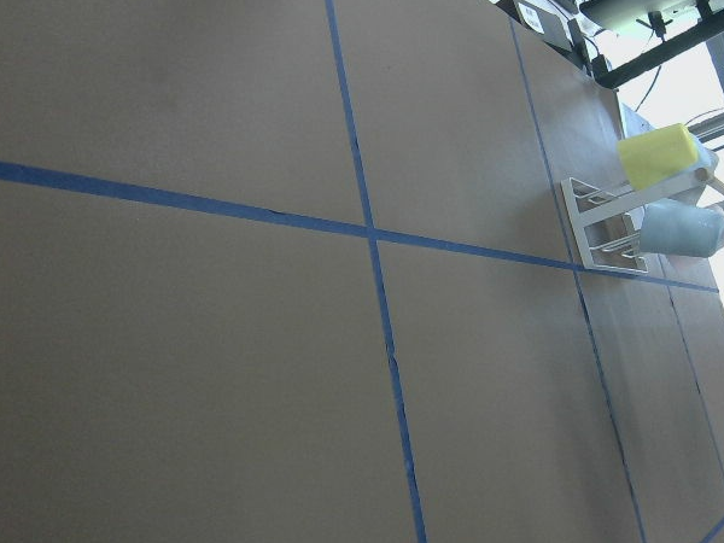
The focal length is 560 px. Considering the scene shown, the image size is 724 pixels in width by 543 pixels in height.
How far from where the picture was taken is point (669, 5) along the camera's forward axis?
110.8cm

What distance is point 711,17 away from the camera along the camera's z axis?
1.117 m

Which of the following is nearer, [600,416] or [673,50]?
[600,416]

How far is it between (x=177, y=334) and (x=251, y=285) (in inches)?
2.46

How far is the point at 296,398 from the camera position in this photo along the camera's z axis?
363 millimetres

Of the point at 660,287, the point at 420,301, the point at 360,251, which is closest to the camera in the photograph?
the point at 360,251

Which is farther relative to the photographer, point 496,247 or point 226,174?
point 496,247

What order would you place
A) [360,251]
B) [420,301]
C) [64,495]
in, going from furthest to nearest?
[420,301], [360,251], [64,495]

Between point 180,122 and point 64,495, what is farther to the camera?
point 180,122

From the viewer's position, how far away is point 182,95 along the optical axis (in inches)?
14.49

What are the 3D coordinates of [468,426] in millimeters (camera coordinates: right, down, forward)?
(92, 134, 484)

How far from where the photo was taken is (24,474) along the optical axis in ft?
0.811

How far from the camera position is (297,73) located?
457 millimetres

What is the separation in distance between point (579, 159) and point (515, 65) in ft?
0.618

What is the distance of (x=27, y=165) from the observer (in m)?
0.286

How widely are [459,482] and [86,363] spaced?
304 millimetres

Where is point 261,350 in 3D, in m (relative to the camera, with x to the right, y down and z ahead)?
(-0.064, 0.050, 0.355)

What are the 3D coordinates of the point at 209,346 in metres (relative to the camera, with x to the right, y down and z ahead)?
(-0.090, 0.044, 0.330)

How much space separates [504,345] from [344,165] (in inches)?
9.74

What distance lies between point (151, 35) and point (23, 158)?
0.425ft

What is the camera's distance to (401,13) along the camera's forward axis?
2.000ft

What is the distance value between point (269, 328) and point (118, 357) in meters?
0.099

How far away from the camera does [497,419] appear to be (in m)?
0.519
